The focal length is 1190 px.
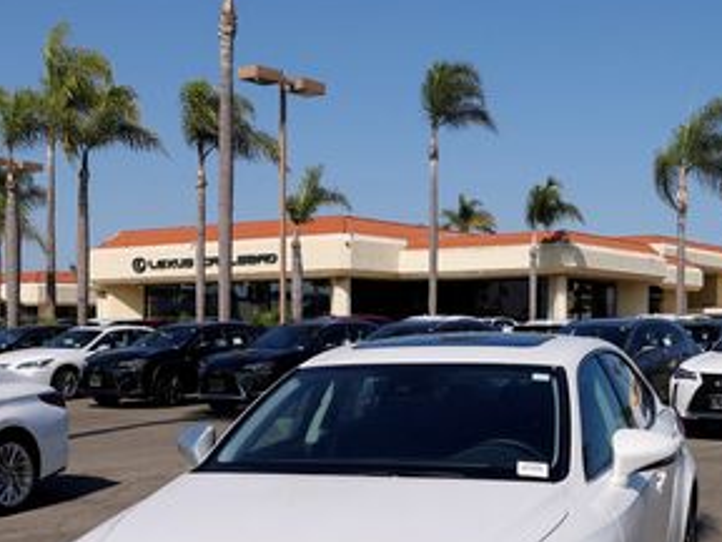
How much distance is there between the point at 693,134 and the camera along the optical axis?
152 ft

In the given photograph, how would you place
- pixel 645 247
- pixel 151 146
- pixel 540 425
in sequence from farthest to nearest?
pixel 645 247, pixel 151 146, pixel 540 425

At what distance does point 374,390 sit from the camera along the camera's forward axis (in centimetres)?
533

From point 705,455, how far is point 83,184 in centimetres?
3304

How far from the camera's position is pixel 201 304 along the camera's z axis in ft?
120

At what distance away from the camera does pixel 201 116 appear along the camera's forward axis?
140 ft

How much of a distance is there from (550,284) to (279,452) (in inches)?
1838

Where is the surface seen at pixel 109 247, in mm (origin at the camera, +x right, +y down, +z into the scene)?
(-11723, -1004, 56562)

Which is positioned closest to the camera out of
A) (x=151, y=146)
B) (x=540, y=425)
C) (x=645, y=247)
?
(x=540, y=425)

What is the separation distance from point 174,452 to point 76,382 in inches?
428

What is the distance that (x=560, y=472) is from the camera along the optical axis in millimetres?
4534

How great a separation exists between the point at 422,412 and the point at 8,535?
5131 millimetres

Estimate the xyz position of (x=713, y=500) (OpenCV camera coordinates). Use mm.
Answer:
(3112, 2025, 10298)

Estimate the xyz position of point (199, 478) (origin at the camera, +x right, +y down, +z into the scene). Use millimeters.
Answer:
(-662, 852, 4860)

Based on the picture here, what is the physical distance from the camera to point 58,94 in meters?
41.2

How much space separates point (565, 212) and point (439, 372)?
45.9 metres

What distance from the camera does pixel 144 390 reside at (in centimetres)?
2193

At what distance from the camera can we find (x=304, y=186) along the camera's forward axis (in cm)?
4971

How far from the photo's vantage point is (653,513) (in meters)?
5.05

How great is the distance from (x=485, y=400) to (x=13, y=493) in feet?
20.3

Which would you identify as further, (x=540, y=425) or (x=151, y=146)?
(x=151, y=146)
